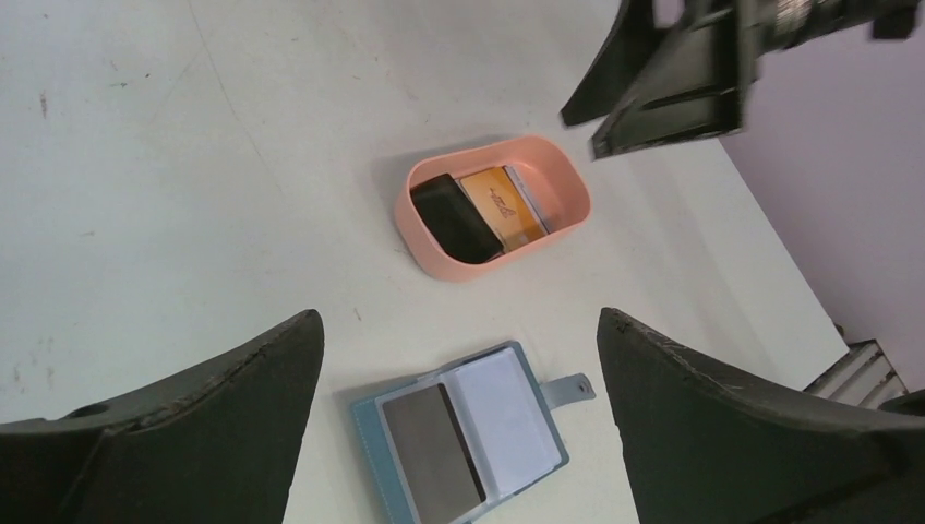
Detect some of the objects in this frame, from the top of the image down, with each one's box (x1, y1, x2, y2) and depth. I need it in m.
- pink oval container: [395, 135, 591, 282]; 0.476 m
- orange box: [457, 166, 548, 252]; 0.442 m

